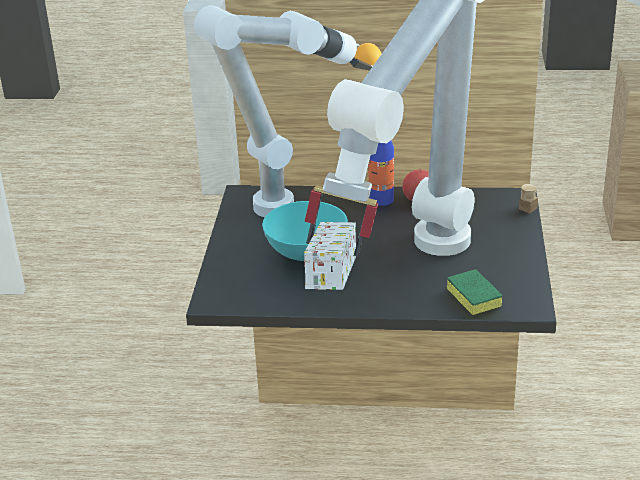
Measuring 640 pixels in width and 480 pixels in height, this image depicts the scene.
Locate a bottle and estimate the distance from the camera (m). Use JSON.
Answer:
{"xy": [382, 174], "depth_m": 2.606}

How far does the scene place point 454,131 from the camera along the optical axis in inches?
92.04

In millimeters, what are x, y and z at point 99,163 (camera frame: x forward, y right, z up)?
(4801, -936, 325)

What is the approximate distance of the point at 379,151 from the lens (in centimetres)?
257.6

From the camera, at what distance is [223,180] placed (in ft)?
14.740

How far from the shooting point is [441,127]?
92.08 inches

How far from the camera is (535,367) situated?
11.617 ft

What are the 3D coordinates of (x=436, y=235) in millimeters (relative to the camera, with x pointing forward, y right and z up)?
(2460, 253, 10)

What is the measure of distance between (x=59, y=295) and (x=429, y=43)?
225.4 centimetres

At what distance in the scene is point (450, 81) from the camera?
2.287 metres

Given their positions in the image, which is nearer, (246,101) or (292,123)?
(246,101)

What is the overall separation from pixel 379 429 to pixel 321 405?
8.09 inches

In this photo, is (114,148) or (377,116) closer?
(377,116)

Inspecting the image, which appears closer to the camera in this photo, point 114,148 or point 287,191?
point 287,191

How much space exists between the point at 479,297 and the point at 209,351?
157.6 centimetres

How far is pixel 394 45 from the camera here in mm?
2073

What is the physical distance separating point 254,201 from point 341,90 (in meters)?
0.665

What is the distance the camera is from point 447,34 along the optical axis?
2.247 metres
